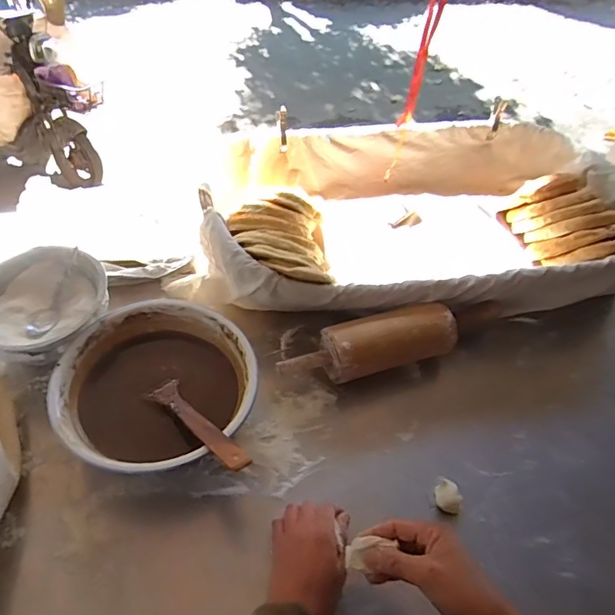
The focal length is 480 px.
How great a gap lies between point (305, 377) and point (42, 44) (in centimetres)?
214.5

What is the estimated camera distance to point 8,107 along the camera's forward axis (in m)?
2.086

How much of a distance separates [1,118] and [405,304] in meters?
2.276

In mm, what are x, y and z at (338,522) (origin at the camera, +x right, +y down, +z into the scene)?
(31, 232, 526)

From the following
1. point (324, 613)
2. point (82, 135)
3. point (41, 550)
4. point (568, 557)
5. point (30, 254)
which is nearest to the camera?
point (324, 613)

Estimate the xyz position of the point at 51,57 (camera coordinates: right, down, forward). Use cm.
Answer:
(-114.6, -112.0, 201.3)

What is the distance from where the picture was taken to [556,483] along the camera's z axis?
0.654 meters

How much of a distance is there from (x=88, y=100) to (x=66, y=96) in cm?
9.8

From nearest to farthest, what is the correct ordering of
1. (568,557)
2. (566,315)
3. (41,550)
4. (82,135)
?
(41,550) → (568,557) → (566,315) → (82,135)

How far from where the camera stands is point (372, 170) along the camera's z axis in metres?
1.038

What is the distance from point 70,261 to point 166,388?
0.247 metres

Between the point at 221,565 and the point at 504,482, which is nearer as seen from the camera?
the point at 221,565

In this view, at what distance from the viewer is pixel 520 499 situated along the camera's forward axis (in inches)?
24.85

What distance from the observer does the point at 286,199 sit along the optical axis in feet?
2.638

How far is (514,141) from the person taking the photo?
1.087 metres

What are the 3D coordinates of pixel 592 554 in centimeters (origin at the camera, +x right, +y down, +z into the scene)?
(32.5, 28.6, 60.0)

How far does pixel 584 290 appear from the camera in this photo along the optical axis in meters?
0.842

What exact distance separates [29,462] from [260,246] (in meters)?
0.421

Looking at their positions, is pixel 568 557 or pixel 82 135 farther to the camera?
pixel 82 135

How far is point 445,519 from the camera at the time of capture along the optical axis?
23.41 inches

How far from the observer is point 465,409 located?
70.7cm

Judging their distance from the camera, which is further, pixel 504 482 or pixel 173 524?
pixel 504 482

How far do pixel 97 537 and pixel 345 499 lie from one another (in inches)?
11.67
